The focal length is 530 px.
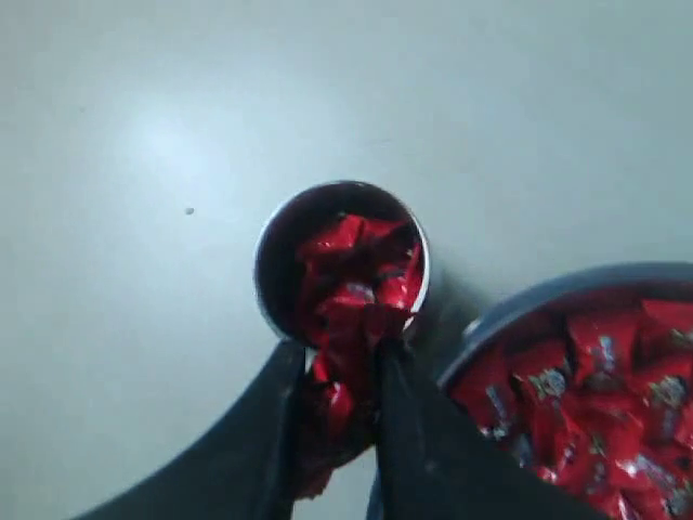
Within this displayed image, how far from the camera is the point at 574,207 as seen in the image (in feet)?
0.856

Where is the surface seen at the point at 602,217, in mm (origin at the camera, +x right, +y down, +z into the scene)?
(123, -10, 257)

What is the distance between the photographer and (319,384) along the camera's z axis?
9.7 centimetres

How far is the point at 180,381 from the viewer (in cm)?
27.4

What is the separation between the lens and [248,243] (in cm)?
28.9

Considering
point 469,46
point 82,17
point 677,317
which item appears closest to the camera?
point 677,317

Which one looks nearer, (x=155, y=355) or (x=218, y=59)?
(x=155, y=355)

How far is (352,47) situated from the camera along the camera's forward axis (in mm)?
312

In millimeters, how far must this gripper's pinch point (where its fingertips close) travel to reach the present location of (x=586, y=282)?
135

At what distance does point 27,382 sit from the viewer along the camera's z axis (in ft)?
0.954

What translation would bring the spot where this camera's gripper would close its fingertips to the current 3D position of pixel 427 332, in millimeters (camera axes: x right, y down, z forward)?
(40, 14, 138)

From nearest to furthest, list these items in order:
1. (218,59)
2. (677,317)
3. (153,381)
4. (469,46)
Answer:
1. (677,317)
2. (153,381)
3. (469,46)
4. (218,59)

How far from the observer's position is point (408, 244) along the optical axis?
0.213 metres

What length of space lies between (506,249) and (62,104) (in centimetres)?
28.5

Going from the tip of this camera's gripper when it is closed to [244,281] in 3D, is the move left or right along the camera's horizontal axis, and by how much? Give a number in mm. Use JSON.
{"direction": "left", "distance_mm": 53}

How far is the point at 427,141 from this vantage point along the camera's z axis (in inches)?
11.27

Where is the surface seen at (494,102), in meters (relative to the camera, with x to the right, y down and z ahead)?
(0.079, -0.072, 0.285)

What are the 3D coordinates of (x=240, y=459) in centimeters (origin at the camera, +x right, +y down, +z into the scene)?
(-1.4, 2.9, 7.0)

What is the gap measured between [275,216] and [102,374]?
5.99 inches

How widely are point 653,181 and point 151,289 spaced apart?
26.1cm

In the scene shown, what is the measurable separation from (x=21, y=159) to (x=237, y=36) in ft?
0.510

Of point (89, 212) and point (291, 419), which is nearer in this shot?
point (291, 419)

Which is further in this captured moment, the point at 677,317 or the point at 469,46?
the point at 469,46

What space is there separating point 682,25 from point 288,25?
0.214m

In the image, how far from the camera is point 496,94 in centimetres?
28.6

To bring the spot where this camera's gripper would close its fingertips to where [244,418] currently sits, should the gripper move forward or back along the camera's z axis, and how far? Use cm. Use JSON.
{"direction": "back", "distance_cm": 3.7}

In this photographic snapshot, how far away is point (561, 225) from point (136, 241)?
22.6 cm
